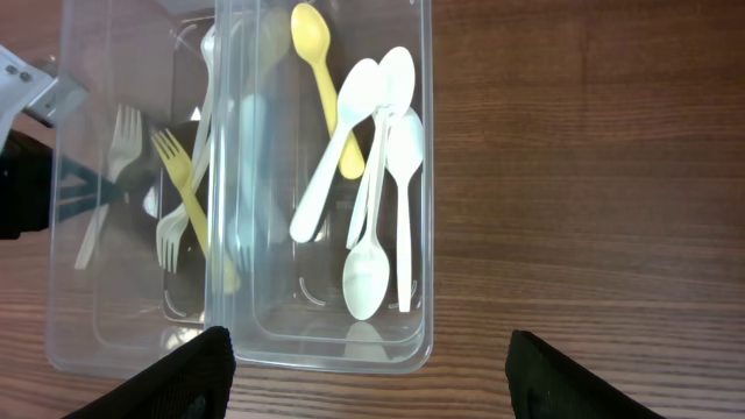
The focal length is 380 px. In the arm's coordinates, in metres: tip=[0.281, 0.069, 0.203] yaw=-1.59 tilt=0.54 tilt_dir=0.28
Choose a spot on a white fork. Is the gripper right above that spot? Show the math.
White fork: at (125, 151)
Spot straight below the gripper: (416, 274)
Error right in the picture ≈ -0.287 m
Error up in the picture ≈ 0.114 m
Picture right, in the arm's axes = (cos(yaw), sin(yaw)) = (cos(-1.59), sin(-1.59)) = (-0.019, -1.000)
Picture up, in the arm's axes = (-sin(yaw), cos(yaw)) = (1.000, -0.019)
Move = error right * picture right + error up * picture up = -0.287 * (-0.019, -1.000) + 0.114 * (1.000, -0.019) = (0.119, 0.285) m
Goal = tip + move = (0.281, 0.069) + (0.119, 0.285) = (0.400, 0.354) m
Length of the move = sqrt(0.119^2 + 0.285^2) = 0.309 m
Lined up (within 0.02 m)? 0.309 >= 0.02, so no
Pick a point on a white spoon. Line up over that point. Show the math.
White spoon: at (361, 94)
Spot straight below the gripper: (416, 274)
Error right in the picture ≈ -0.042 m
Error up in the picture ≈ 0.144 m
Picture right, in the arm's axes = (cos(yaw), sin(yaw)) = (cos(-1.59), sin(-1.59)) = (-0.019, -1.000)
Picture up, in the arm's axes = (-sin(yaw), cos(yaw)) = (1.000, -0.019)
Move = error right * picture right + error up * picture up = -0.042 * (-0.019, -1.000) + 0.144 * (1.000, -0.019) = (0.145, 0.039) m
Goal = tip + move = (0.281, 0.069) + (0.145, 0.039) = (0.426, 0.108) m
Length of the move = sqrt(0.145^2 + 0.039^2) = 0.150 m
Lined up before moving (within 0.02 m)? 0.150 >= 0.02, so no
